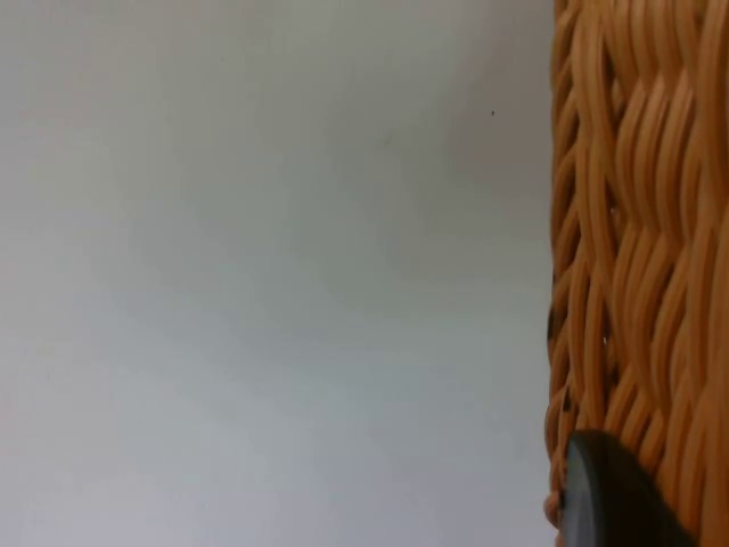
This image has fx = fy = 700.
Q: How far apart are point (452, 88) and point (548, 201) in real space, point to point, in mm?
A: 68mm
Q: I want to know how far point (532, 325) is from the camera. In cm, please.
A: 31.3cm
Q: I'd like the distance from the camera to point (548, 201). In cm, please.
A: 30.7cm
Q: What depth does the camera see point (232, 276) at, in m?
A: 0.247m
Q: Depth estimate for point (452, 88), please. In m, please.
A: 0.278m
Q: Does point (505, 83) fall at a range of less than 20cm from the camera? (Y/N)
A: N
